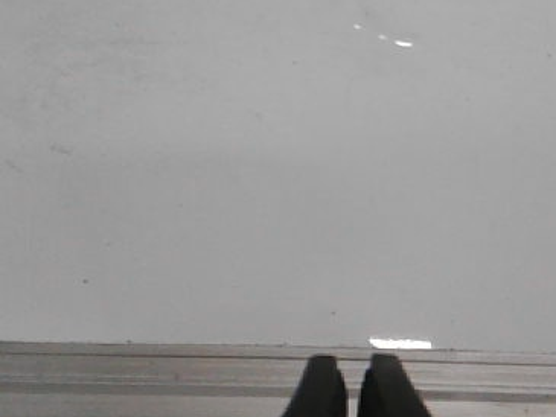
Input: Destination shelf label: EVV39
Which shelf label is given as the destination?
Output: EVV39
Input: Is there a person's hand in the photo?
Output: No, there is no hand in view.
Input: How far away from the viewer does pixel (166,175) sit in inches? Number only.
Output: 7.1
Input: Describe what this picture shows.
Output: A plain, pale grey-white surface with a few small specks fills most of the view, with a metallic-looking ridged edge below it and two dark gripper fingers at the bottom.
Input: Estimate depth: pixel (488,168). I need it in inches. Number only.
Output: 6.9
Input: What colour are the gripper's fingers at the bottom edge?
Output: Black
